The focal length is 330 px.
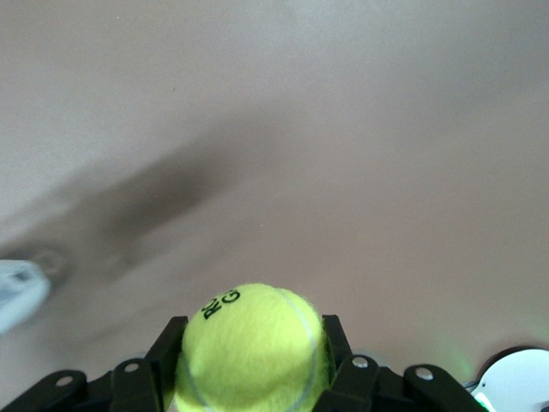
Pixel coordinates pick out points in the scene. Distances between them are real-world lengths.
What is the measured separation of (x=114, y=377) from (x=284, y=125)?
1.116 feet

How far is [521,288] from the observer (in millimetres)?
515

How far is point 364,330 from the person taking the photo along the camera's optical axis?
1.745ft

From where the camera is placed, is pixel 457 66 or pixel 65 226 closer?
pixel 457 66

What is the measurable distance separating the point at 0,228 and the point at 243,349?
1.572ft

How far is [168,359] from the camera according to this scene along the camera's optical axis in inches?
4.91

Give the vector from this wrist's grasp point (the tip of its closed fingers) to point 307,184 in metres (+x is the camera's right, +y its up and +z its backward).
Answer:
(0.051, 0.090, -0.269)

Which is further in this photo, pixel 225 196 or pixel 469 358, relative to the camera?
pixel 469 358

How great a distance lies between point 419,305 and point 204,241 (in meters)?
0.347

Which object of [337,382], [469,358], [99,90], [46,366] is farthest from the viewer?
[469,358]

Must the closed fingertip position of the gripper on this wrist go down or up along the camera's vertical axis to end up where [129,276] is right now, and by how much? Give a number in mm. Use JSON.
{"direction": "down", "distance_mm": 40}

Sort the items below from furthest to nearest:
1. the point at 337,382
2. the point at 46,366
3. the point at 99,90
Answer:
the point at 46,366, the point at 99,90, the point at 337,382

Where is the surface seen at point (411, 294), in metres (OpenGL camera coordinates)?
(0.208, -0.135, -0.509)

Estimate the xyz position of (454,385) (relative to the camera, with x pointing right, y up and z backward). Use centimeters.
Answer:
(5.3, -5.3, -9.8)

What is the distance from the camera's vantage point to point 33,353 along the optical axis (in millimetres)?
514

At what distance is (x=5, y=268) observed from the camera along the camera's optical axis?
1.455 feet

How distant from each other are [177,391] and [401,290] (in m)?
0.450

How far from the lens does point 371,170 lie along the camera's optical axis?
0.430 metres

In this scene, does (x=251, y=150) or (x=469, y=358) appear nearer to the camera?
(x=251, y=150)

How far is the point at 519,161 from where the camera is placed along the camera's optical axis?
0.434 metres

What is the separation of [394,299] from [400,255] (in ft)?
0.256

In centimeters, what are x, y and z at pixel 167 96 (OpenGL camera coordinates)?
(-12.7, 12.9, -38.4)

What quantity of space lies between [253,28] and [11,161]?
33.4 cm

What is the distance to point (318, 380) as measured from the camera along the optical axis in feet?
0.384

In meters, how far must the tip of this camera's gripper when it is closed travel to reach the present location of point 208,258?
0.316

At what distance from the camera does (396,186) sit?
1.444ft

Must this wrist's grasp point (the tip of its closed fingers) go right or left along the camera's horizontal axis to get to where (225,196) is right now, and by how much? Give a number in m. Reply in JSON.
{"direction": "left", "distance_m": 0.056}
